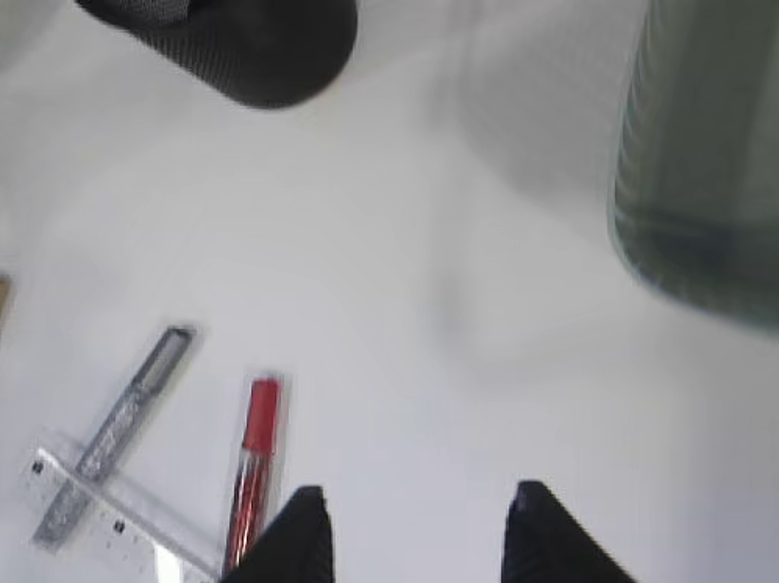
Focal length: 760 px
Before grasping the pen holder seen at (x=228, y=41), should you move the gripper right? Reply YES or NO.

NO

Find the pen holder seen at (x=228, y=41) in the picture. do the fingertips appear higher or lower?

lower

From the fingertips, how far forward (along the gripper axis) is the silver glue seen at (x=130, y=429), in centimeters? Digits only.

21.9

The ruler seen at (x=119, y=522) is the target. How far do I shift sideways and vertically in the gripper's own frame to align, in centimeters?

left by 13.9, then down by 16.0

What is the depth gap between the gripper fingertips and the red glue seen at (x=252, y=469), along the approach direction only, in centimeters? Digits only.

19.8

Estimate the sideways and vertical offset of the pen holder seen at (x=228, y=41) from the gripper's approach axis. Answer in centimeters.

left by 6.4, then up by 5.8

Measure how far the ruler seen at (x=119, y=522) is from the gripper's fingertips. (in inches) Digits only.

11.7

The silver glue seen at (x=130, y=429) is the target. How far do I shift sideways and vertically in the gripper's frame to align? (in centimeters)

left by 13.0, then down by 11.4

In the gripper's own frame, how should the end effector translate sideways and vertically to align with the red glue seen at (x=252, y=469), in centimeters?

left by 7.0, then down by 12.4

